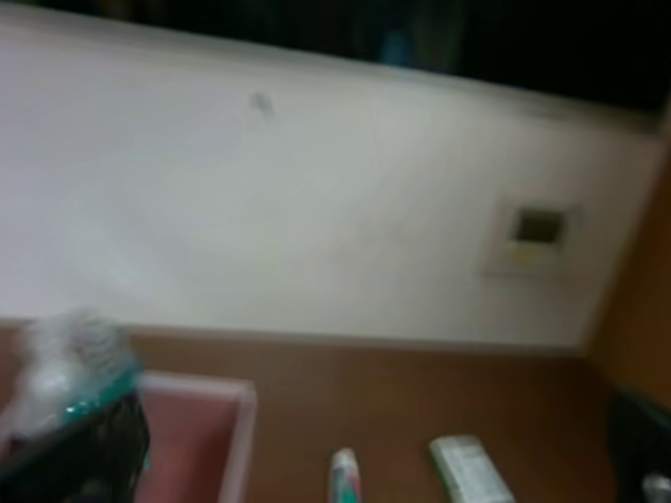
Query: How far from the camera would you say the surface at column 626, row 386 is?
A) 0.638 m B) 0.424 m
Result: A)
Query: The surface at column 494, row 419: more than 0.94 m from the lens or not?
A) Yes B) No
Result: B)
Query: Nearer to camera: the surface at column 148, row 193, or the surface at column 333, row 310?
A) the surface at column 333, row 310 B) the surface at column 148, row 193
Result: B)
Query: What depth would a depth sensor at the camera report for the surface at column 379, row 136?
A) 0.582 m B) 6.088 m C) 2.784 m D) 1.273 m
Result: A)
